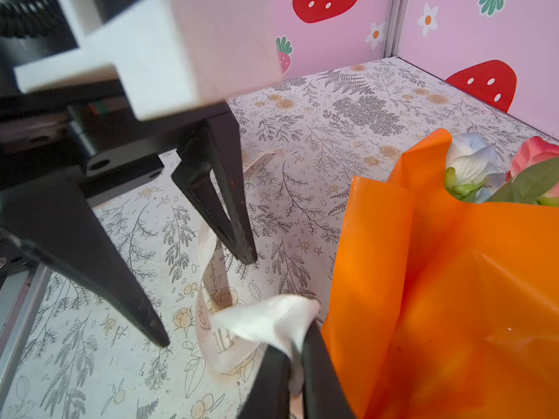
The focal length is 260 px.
<question>Tool tip moves 11 cm along its heading. Still short of the orange wrapping paper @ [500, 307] afterwards?</question>
<answer>no</answer>
<question>The orange wrapping paper is on the left or the right of the end effector?</question>
<answer>right</answer>
